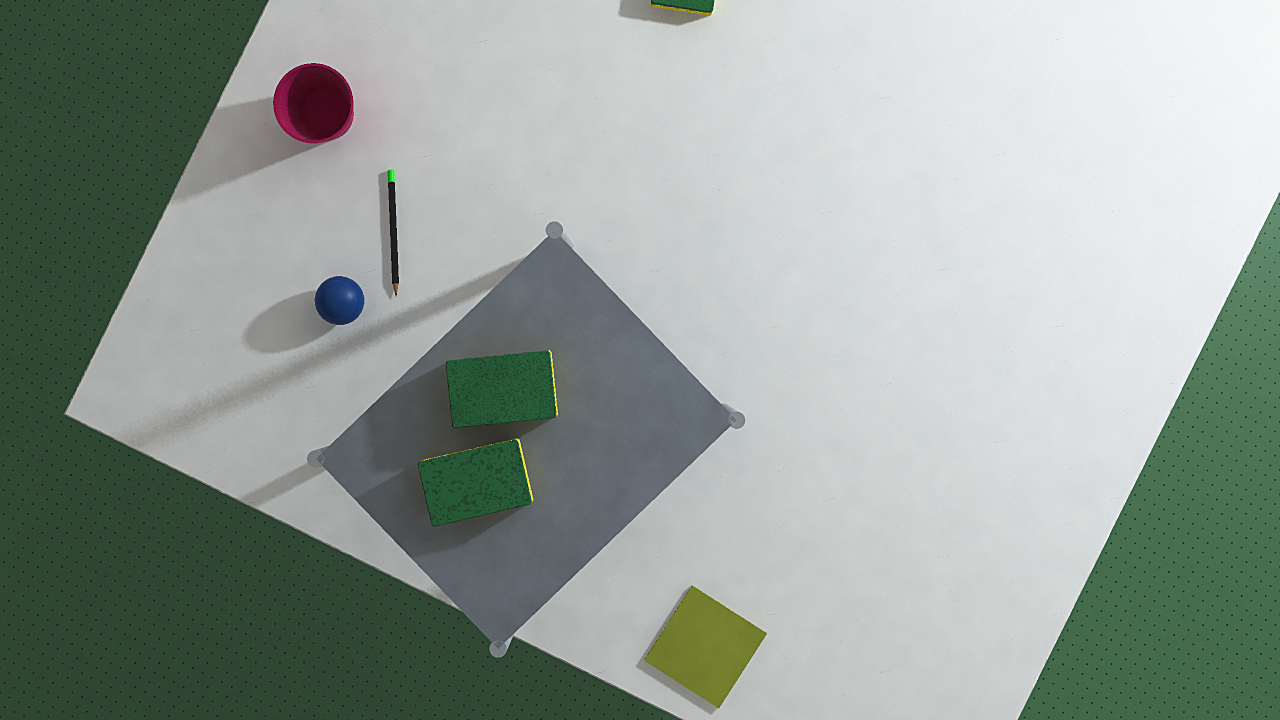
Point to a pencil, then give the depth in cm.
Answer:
(393,229), 213.7 cm

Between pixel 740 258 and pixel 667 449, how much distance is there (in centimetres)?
36.8

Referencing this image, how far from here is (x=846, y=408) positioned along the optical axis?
7.039 ft

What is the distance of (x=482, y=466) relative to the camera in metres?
1.824

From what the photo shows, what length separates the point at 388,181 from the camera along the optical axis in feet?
7.013

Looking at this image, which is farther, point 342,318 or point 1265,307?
point 1265,307

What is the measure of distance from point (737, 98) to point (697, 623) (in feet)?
2.019

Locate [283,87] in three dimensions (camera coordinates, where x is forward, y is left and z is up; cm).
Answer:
(206.5, 40.2, 30.7)

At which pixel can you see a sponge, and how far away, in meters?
(475, 482), 1.824 meters

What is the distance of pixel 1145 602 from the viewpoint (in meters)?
2.990

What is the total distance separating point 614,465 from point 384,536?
411mm

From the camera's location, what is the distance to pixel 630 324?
1.855m

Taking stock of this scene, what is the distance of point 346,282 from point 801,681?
70.4 centimetres

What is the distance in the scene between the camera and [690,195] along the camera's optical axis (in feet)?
7.035

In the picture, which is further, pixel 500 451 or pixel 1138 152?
pixel 1138 152

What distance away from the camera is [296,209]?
214.4 centimetres

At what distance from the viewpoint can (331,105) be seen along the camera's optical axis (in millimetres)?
2140

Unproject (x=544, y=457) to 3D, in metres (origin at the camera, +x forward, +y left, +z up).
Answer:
(1.856, 0.097, -0.099)

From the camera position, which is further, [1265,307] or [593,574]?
[1265,307]
